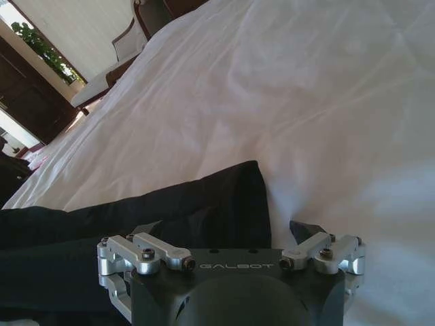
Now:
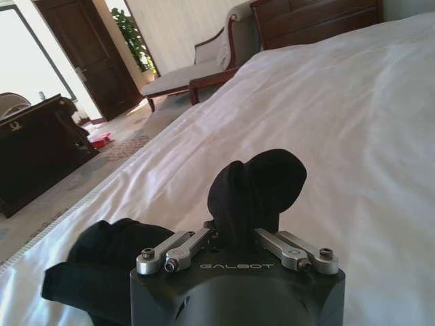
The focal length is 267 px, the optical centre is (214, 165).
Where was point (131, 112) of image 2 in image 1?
[69, 128]
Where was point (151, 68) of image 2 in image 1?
[77, 78]
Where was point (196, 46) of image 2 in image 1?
[113, 42]
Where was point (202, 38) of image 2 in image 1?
[118, 33]
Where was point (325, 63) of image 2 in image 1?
[210, 15]
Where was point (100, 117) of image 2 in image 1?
[38, 142]
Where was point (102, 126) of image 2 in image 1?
[42, 151]
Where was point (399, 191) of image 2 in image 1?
[248, 95]
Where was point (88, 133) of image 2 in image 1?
[28, 162]
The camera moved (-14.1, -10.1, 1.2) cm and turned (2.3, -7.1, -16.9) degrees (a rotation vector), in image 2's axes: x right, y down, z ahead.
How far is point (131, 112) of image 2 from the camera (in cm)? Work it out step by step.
In image 1: (69, 128)
Lens distortion: small
Without the rotation = (69, 128) rotated by (-2.3, 7.1, 16.9) degrees = (124, 107)
Disparity in x = 124 - 131 = -7 px, too small to triangulate
Depth: about 476.7 cm
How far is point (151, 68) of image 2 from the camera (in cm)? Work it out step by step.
In image 1: (77, 78)
Lens distortion: small
Without the rotation = (77, 78) rotated by (-2.3, 7.1, 16.9) degrees = (145, 64)
Disparity in x = 145 - 151 = -6 px, too small to triangulate
Depth: about 532.9 cm
